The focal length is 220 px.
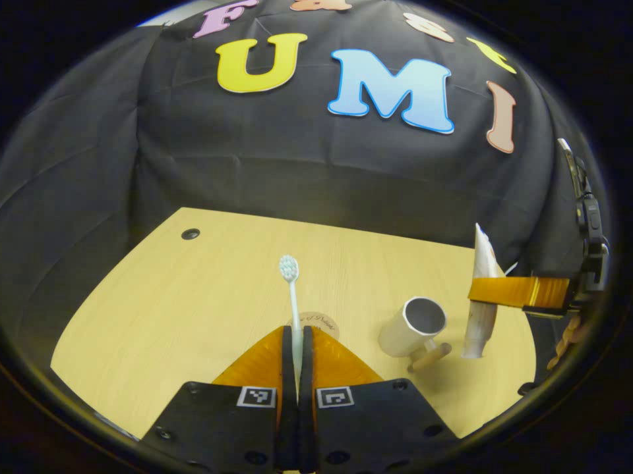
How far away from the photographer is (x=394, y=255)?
57.6cm

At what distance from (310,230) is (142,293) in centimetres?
49.2

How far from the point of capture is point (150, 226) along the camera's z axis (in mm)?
811

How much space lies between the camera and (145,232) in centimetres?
82.7

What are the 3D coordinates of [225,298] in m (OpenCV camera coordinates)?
(-0.176, 0.136, 0.366)

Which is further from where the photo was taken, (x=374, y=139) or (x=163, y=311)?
(x=374, y=139)

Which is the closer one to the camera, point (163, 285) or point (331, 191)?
point (163, 285)

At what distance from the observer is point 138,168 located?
673 millimetres

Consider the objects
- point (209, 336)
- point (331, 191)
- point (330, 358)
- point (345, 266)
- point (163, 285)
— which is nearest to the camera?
point (330, 358)

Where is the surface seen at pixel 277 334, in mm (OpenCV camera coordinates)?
(-24, 73, 123)

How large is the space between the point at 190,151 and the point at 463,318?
1042mm

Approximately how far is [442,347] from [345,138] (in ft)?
2.119

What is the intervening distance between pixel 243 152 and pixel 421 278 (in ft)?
2.275

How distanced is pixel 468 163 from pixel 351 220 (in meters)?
0.487

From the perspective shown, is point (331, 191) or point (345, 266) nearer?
point (345, 266)

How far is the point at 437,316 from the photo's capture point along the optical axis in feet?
0.927

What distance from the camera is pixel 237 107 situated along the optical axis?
1.797 feet

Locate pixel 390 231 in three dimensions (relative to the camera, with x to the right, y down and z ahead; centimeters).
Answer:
(25.4, -2.3, 69.8)

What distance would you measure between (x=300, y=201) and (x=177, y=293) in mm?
489

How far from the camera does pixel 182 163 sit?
65.7 centimetres

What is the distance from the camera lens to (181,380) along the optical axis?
0.200m

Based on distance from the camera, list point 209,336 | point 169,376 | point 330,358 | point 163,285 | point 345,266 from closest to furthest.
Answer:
point 330,358 < point 169,376 < point 209,336 < point 163,285 < point 345,266

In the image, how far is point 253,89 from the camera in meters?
0.509
